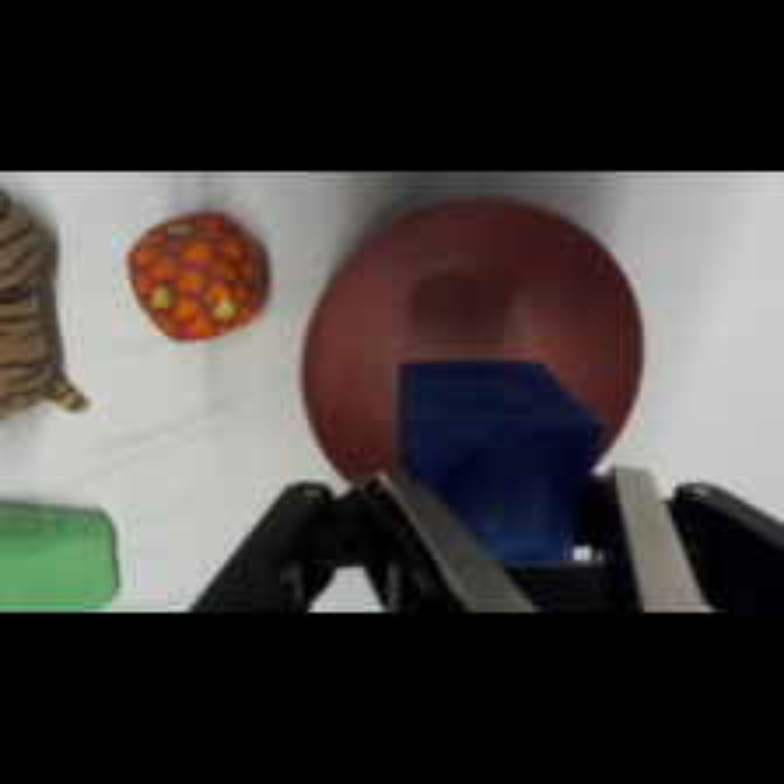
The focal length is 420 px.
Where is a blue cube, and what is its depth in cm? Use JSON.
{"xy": [505, 446], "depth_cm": 11.2}
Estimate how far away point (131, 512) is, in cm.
30.8
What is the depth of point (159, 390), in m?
0.28
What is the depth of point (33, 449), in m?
0.29
